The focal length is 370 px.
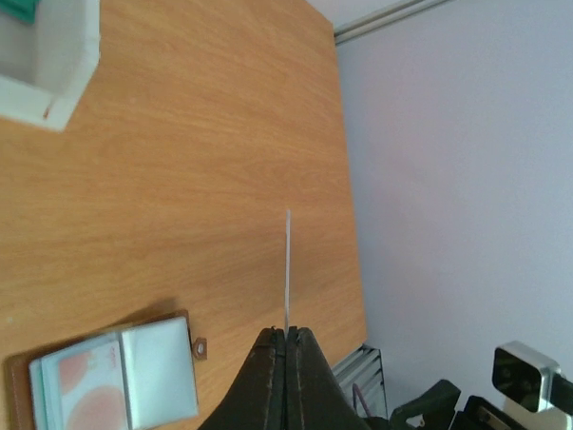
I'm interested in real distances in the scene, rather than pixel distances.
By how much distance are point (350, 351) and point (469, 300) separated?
0.836ft

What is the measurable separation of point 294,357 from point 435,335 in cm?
78.4

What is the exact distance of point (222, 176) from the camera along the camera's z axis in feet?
1.569

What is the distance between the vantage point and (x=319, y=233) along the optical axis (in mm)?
674

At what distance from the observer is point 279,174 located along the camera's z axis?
58.8 centimetres

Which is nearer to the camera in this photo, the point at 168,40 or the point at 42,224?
the point at 42,224

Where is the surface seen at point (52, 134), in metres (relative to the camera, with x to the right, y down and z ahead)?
(-0.198, -0.068, 0.310)

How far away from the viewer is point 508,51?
0.684 metres

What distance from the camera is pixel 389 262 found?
0.806m

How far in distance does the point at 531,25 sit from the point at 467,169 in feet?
0.898

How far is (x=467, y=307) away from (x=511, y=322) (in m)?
0.076

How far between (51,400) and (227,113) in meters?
0.368

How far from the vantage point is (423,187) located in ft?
2.516

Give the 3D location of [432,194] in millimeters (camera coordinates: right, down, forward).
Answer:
(298, -42, 758)

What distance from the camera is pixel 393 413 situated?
0.312 metres

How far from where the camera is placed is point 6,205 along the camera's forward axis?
0.910ft

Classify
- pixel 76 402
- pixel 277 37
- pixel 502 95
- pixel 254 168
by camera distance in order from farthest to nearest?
pixel 502 95 → pixel 277 37 → pixel 254 168 → pixel 76 402

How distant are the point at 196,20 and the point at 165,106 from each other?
0.454 ft

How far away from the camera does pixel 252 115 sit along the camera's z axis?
0.546 meters

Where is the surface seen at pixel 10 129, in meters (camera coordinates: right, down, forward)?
(-0.215, -0.066, 0.285)

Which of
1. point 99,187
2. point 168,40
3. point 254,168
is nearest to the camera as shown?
point 99,187

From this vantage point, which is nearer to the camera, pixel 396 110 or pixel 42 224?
pixel 42 224

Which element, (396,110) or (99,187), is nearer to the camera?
(99,187)
